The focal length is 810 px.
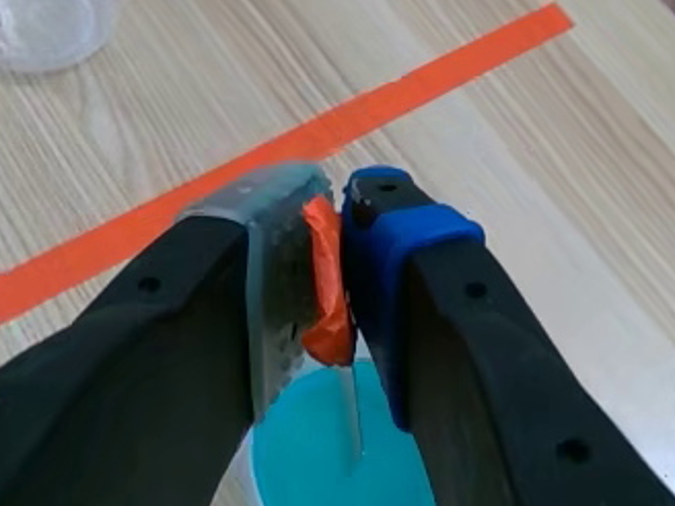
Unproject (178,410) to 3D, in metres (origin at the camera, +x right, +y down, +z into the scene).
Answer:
(-0.017, 0.017, 0.092)

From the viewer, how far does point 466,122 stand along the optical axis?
0.40 m

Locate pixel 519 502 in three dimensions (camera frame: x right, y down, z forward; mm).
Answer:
(14, 19, 62)

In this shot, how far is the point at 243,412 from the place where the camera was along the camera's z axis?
0.374ft

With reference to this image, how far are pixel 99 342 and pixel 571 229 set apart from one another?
33.6 cm

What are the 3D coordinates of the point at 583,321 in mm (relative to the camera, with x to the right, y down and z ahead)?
(114, 32, 368)

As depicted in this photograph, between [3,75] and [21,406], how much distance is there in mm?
350

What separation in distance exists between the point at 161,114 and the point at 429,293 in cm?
31.6

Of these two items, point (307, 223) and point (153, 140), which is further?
point (153, 140)

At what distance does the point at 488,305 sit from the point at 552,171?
12.86 inches

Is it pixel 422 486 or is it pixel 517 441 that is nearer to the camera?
pixel 517 441

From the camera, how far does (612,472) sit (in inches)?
2.51

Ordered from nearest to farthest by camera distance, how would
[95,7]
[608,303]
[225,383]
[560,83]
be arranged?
[225,383] < [95,7] < [608,303] < [560,83]

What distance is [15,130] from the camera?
37.2 cm

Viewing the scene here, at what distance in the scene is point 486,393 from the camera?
0.241ft

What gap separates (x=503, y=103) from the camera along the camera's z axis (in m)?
0.41

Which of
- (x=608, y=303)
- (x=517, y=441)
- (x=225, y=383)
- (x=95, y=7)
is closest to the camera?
(x=517, y=441)

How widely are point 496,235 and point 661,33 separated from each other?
0.17m

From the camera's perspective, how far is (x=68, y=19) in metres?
0.34

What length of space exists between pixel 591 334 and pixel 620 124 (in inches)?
4.74

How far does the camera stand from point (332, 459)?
0.32 m

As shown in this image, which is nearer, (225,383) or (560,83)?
(225,383)

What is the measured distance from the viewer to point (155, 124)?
15.03 inches
